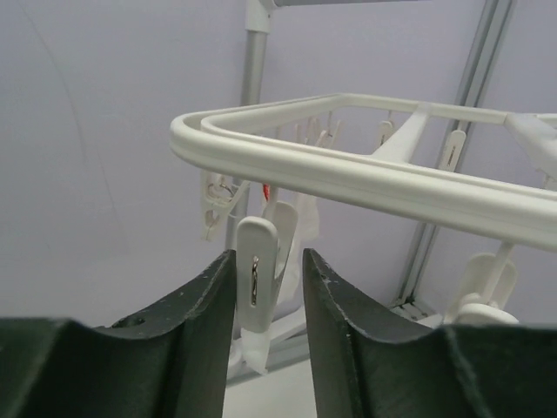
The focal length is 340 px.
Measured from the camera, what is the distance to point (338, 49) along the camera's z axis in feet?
1.434

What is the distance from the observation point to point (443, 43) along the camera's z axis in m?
0.503

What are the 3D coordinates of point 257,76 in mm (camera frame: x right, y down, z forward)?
(-21, -134, 337)

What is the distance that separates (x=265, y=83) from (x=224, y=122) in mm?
273

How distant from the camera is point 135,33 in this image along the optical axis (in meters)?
0.337

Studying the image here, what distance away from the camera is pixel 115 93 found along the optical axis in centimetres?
35.3

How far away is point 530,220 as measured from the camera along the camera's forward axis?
3.43 inches

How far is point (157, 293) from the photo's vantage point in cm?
47.1

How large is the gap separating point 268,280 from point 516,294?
574 millimetres

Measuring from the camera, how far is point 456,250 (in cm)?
62.7

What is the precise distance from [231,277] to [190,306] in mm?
38

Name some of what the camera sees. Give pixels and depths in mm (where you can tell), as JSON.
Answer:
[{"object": "hanger", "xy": [366, 178]}, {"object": "clip", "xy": [257, 288], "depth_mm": 127}]

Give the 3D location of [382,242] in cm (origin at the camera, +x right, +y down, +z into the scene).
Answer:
(19.5, 5.7, 63.9)

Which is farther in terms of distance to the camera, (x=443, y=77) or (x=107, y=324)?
(x=443, y=77)

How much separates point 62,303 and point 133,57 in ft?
1.008

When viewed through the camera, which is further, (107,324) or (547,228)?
(107,324)

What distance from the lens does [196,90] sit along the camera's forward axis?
0.386 m
